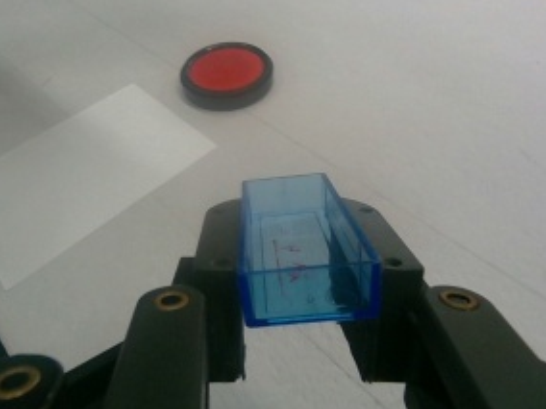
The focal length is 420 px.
Input: what is distance of the point at <179, 43> to the camera
Give it in centimeters.
Output: 35.6 cm.
Input: what is distance of the point at <100, 148> to the camera
Give it in centimeters.
Output: 27.9 cm.
Input: what is distance of the point at <418, 45> to the camera
Give it in centimeters.
Output: 33.8 cm.
Input: what is distance of the point at <6, 298> to the camera
Give it in centimeters.
Output: 21.1 cm.
Input: what is distance of the point at <216, 338> to the camera
Give it in centimeters.
Output: 7.7 cm.
Input: what is distance of the point at <250, 146> to the camera
Give it in centimeters.
Output: 27.4 cm.
Input: What's the 3D distance the point at <179, 43> to the point at <100, 148> (centimeters)?
Output: 13.2 cm.
